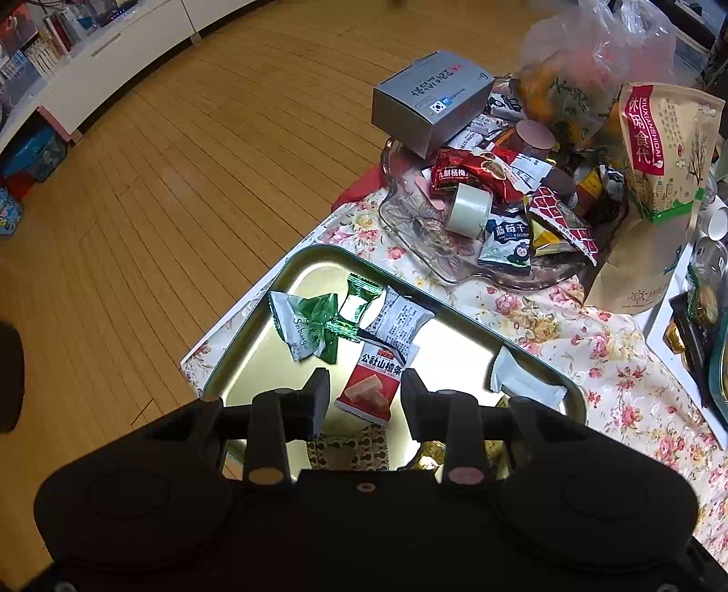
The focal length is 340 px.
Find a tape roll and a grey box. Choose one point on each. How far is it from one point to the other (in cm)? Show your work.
Tape roll: pixel (471, 206), depth ~ 27.5 cm
Grey box: pixel (428, 101), depth ~ 27.6 cm
Difference across the image ~ 10.9 cm
Depth difference = 27.6 - 27.5 = 0.1 cm
Distance = sqrt(difference across the image**2 + depth difference**2) = sqrt(10.9**2 + 0.1**2) = 10.9 cm
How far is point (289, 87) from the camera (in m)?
0.857
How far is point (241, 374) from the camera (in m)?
0.290
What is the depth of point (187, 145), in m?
0.806
